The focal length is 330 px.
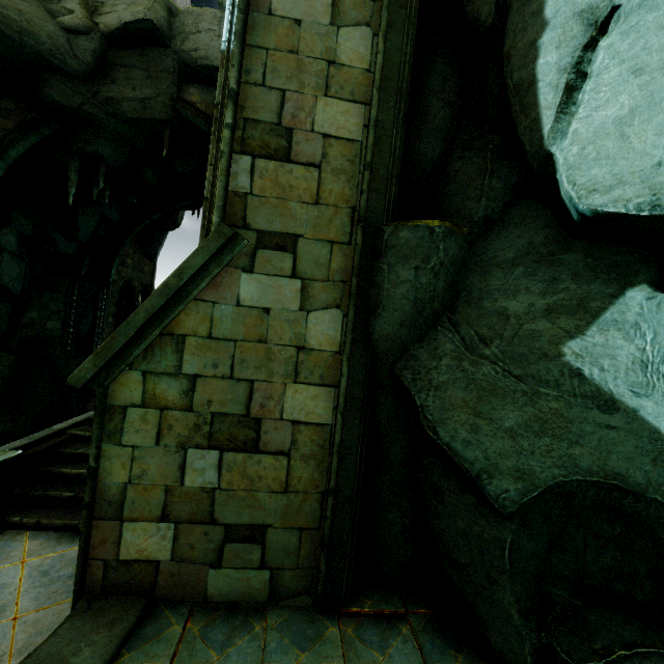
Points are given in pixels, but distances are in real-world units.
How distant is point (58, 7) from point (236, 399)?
17562 mm

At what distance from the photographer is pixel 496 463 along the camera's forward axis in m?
2.89

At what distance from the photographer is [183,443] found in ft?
11.9

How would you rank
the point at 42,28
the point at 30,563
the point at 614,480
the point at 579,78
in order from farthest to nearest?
the point at 42,28 → the point at 30,563 → the point at 579,78 → the point at 614,480

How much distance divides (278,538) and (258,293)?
2.78 metres

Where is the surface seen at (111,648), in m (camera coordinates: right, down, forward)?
(-1.99, 2.85, 2.99)

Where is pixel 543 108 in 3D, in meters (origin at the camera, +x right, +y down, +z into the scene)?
(2.01, -2.13, 3.16)

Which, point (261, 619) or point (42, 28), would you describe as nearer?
point (261, 619)

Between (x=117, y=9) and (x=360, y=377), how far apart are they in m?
17.9

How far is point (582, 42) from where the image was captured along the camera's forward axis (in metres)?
2.90

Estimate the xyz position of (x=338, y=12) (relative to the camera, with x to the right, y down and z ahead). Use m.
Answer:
(0.08, -3.67, 3.81)

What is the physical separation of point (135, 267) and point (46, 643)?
98.6 ft

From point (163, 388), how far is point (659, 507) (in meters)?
4.50

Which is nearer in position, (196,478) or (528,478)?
(528,478)

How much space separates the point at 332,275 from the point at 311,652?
3.83 m

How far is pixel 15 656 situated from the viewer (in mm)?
3572

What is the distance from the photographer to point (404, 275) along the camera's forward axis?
363 centimetres

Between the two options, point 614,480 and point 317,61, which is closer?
point 614,480

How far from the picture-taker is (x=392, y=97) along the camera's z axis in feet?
12.6

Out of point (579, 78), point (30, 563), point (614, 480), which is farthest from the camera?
point (30, 563)

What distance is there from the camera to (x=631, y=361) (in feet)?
9.45

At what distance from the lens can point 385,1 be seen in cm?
377

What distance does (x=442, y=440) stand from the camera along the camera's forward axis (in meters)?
3.08
